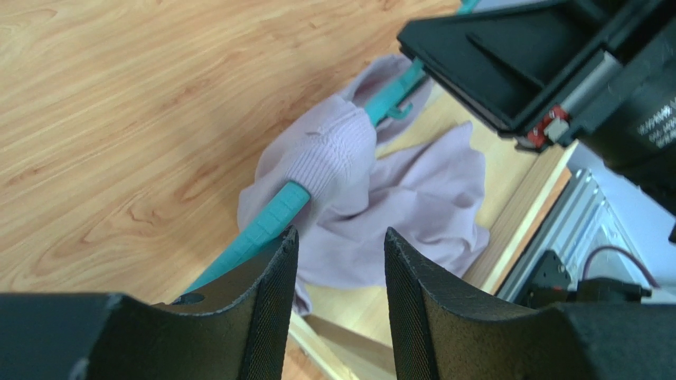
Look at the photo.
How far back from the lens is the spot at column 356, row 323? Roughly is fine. 38 cm
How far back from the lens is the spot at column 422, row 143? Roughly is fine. 47 cm
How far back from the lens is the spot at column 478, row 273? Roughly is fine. 44 cm
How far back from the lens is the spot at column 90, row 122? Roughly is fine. 30 cm
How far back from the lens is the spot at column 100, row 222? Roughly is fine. 29 cm
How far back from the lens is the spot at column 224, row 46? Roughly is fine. 37 cm
